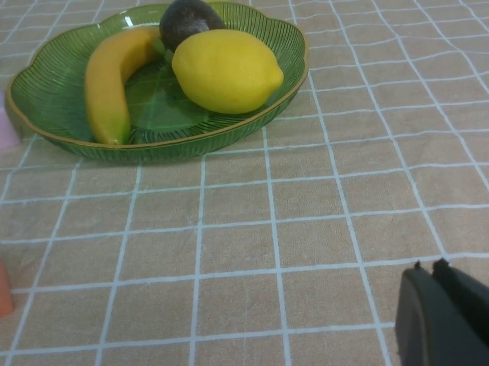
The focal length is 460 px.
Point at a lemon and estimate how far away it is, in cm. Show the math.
Pixel: (224, 62)
Endpoints: (183, 91), (271, 50)
Span in the image = sqrt((271 - 183)^2 + (91 - 50)^2) = 97 px
Physical span: about 8.0 cm
Depth = focal length * physical span / span in the image = 460 * 8.0 / 97 = 37.9 cm
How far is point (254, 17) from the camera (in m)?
0.449
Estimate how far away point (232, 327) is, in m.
0.245
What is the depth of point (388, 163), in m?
0.331
